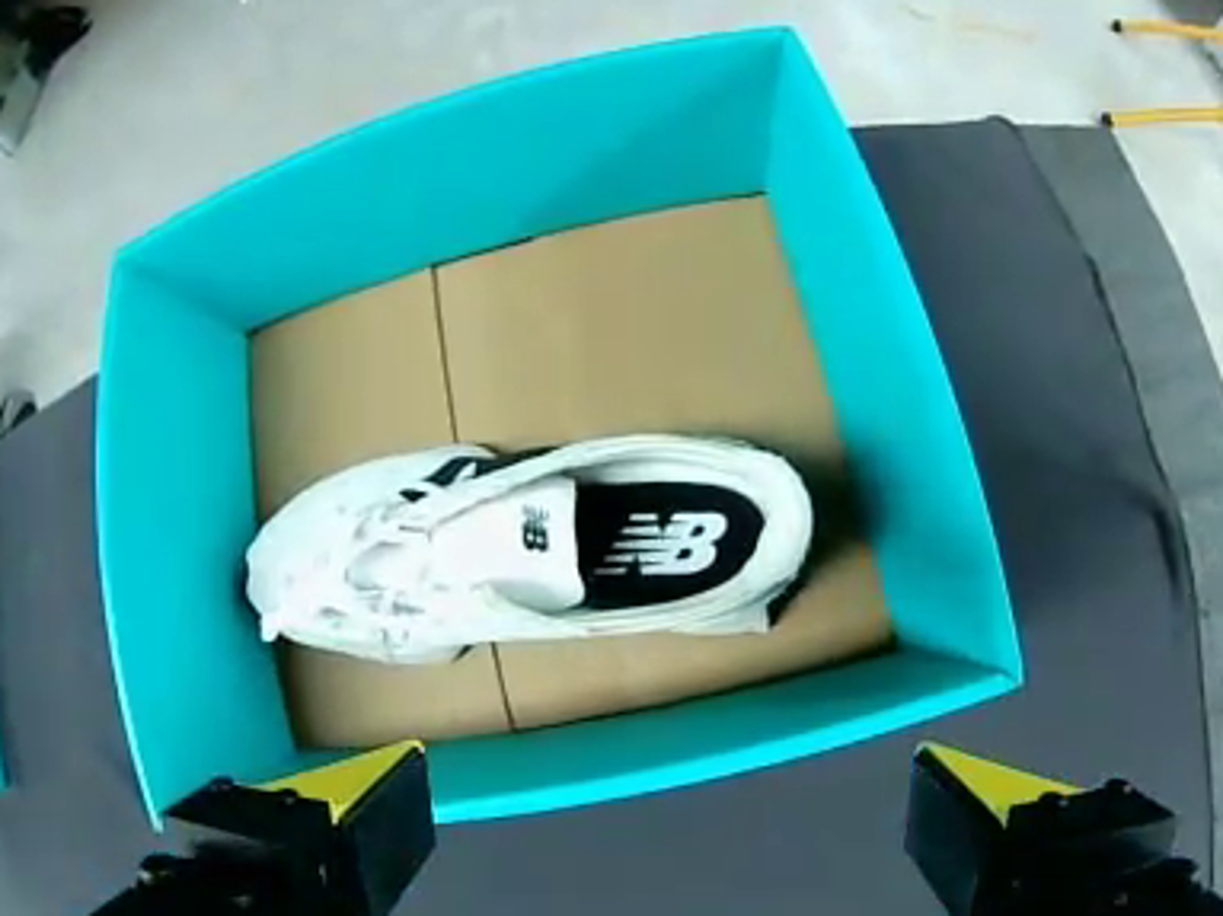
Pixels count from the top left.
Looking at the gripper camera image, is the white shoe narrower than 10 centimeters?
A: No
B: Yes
B: Yes
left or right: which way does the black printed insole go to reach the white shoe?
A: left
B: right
A: left
